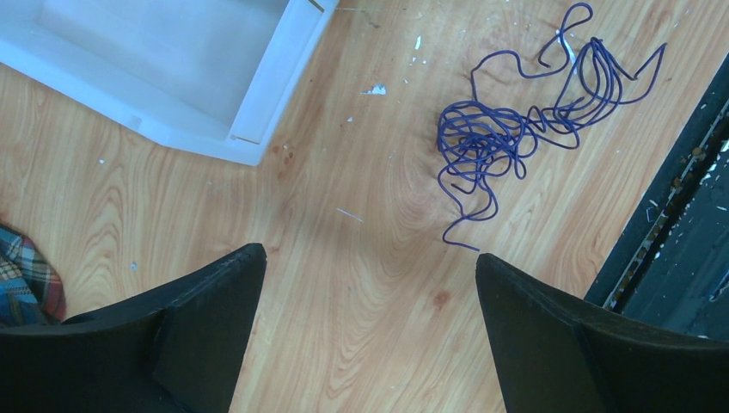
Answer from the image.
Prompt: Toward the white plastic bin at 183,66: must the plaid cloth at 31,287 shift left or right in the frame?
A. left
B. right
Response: B.

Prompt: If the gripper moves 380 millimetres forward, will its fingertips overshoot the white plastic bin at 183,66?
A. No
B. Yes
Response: B.

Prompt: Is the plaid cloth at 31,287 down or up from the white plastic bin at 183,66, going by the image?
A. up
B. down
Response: B.

